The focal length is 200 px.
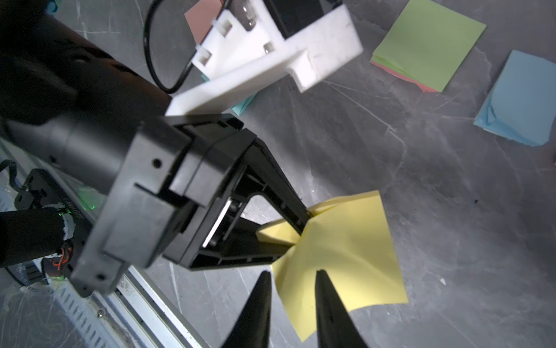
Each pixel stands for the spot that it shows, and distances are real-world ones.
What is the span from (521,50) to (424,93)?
8.9 centimetres

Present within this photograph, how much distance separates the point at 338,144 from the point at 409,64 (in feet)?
0.32

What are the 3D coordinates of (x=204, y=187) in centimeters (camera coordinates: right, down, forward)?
(-2.5, 0.4, 7.1)

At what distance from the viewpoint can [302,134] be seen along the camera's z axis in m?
0.23

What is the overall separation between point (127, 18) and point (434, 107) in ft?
1.40

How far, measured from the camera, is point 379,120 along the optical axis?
0.20 m

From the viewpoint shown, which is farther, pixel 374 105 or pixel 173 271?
pixel 173 271

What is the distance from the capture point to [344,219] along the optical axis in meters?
0.11

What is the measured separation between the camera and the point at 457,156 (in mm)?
185

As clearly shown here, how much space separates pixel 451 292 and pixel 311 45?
24.2 cm

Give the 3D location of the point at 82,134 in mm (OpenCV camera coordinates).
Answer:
(-80, -15, 85)

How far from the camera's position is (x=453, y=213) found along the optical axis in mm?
185

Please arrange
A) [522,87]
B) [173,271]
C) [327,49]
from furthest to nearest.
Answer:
[173,271] > [522,87] > [327,49]

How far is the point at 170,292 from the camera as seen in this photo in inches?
10.69

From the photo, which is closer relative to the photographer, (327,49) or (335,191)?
(327,49)

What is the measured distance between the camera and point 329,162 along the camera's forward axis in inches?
8.58

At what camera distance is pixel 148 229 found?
6.9 centimetres

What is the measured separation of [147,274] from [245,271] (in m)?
0.14

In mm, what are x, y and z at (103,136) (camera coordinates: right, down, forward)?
(-73, -15, 87)

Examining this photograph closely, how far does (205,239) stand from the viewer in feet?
0.33

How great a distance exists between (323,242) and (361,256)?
2.3 cm

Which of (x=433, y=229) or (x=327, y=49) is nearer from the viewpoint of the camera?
(x=327, y=49)

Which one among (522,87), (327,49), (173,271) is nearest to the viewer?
(327,49)
